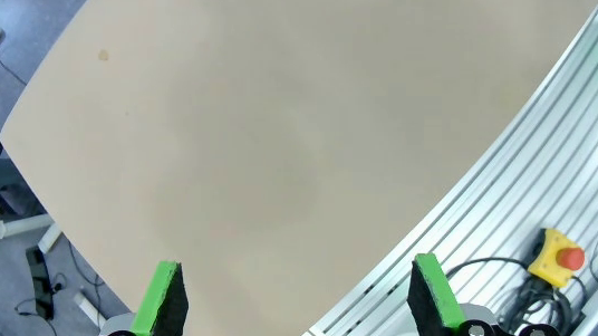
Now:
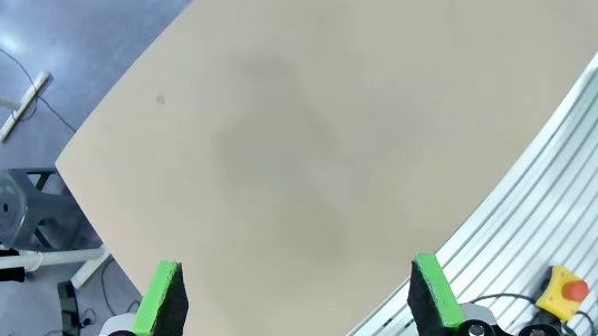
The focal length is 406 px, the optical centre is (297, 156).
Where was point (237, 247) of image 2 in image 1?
[199, 221]
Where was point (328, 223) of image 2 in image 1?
[301, 192]
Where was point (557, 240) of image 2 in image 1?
[549, 200]
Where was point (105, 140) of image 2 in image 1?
[47, 106]
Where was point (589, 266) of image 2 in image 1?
[582, 228]
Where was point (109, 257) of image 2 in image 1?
hidden
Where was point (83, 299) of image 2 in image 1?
[52, 264]
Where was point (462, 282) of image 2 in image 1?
[448, 246]
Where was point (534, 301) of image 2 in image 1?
[526, 266]
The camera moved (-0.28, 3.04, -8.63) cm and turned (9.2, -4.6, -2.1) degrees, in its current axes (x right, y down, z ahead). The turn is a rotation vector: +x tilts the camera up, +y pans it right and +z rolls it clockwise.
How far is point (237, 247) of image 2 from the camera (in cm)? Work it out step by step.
In image 1: (199, 221)
Lens distortion: small
Without the rotation = (199, 221) rotated by (-9.2, 4.6, 2.1) degrees = (226, 285)
Shift in y = 285 - 247 = 38 px
Pixels from centre = 285 - 156 = 129 px
Depth = (focal length · move down - pixels from centre · move ahead) / shift = (406 · 3.04 - 129 · (-8.63)) / 38 = (1234.24 - (-1113.27)) / 38 = 2347.51 / 38 = 61.8 cm
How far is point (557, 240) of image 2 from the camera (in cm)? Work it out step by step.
In image 1: (549, 200)
Lens distortion: too large to triangulate
Estimated depth ≈ 64.2 cm
